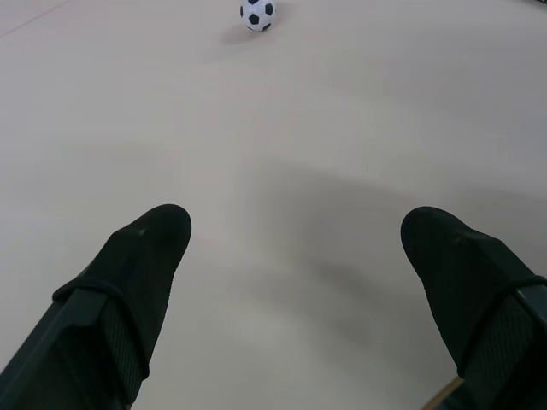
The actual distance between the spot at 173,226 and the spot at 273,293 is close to 5.7 cm.
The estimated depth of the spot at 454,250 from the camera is 7.7 cm.
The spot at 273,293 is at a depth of 13.3 cm.
